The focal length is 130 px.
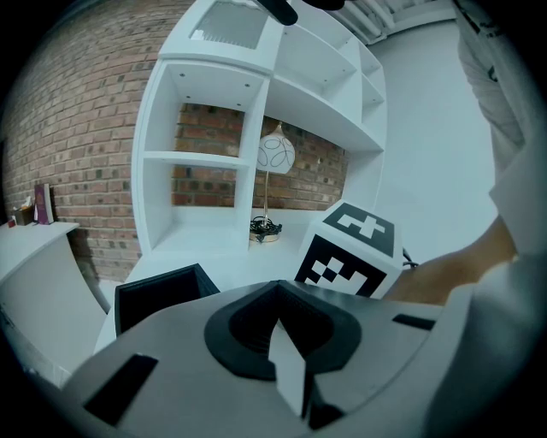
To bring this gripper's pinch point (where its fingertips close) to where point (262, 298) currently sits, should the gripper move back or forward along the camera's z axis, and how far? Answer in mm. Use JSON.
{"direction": "back", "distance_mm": 26}

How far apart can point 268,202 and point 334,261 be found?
62.8 centimetres

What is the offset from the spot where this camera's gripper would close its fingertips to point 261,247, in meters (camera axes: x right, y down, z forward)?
(-0.049, 0.048, 0.299)

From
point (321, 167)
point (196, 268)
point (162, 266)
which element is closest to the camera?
point (196, 268)

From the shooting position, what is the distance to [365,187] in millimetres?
670

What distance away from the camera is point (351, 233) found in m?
0.073

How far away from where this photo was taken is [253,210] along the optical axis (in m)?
0.586

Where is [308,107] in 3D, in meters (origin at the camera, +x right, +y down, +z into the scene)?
(0.119, -0.386, 0.368)

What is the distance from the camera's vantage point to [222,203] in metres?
0.586

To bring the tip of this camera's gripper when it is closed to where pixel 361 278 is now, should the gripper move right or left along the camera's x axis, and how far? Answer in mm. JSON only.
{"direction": "right", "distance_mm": 42}

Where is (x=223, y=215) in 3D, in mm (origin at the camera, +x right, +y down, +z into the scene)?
(-217, -5, 527)

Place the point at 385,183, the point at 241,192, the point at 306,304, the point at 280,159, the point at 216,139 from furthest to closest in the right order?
the point at 385,183, the point at 216,139, the point at 241,192, the point at 280,159, the point at 306,304

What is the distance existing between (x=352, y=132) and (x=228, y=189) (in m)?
0.631

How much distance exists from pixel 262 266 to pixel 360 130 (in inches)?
25.41

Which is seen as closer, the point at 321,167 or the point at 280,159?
the point at 280,159

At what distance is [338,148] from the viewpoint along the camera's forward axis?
2.551ft

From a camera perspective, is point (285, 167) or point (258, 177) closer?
point (285, 167)

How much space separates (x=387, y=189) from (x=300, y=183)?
1.610ft

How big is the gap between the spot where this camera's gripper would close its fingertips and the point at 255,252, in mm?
278

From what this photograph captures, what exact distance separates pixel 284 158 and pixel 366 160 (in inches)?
24.69

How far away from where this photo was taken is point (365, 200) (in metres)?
0.675

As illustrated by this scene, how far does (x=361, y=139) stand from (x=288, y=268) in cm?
68.0

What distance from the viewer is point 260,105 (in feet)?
0.880

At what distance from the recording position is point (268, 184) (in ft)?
2.157

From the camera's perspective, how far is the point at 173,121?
30.3cm

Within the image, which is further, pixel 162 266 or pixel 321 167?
pixel 321 167

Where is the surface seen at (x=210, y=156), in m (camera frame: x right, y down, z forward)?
(-0.144, -0.136, 0.258)
